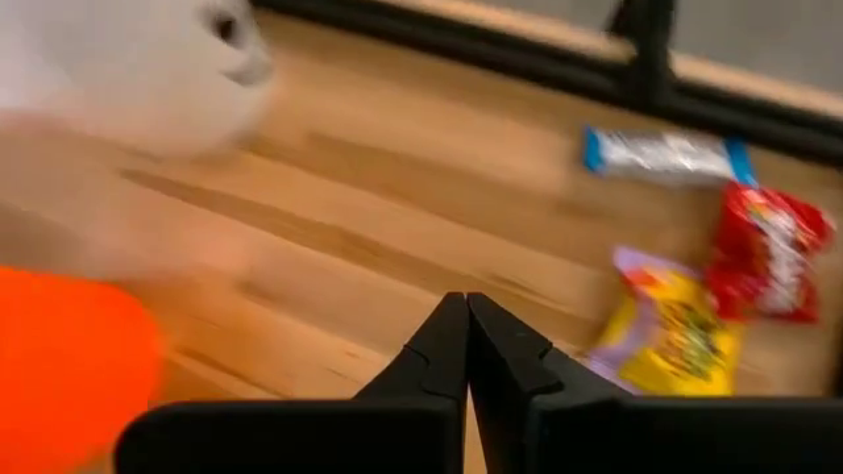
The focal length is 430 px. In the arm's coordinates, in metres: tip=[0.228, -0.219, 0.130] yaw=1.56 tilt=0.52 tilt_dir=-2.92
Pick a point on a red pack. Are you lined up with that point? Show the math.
Red pack: pixel (773, 231)
Spot straight below the gripper: (480, 304)
Gap right in the image: about 0.151 m
Gap up in the image: about 0.038 m
Image right, in the arm's axes = (cos(yaw), sin(yaw)) = (cos(1.56), sin(1.56)) = (0.011, 1.000)
Image up, in the arm's axes = (-sin(yaw), cos(yaw)) = (-1.000, 0.011)
Move = gap right * image right + gap up * image up = 0.151 * (0.011, 1.000) + 0.038 * (-1.000, 0.011) = (-0.036, 0.151) m
New position = tip + move = (0.228, -0.219) + (-0.036, 0.151) = (0.192, -0.068) m
Length of the move = sqrt((-0.036)^2 + 0.151^2) = 0.155 m
Lined up (within 0.02 m)? 0.155 >= 0.02, so no
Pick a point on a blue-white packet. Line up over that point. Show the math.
Blue-white packet: pixel (668, 158)
Spot straight below the gripper: (480, 304)
Gap right in the image: about 0.102 m
Gap up in the image: about 0.078 m
Image right, in the arm's axes = (cos(yaw), sin(yaw)) = (cos(1.56), sin(1.56)) = (0.011, 1.000)
Image up, in the arm's axes = (-sin(yaw), cos(yaw)) = (-1.000, 0.011)
Move = gap right * image right + gap up * image up = 0.102 * (0.011, 1.000) + 0.078 * (-1.000, 0.011) = (-0.077, 0.103) m
New position = tip + move = (0.228, -0.219) + (-0.077, 0.103) = (0.151, -0.116) m
Length of the move = sqrt((-0.077)^2 + 0.103^2) = 0.129 m
Lined up to begin with (within 0.02 m)? 0.129 >= 0.02, so no
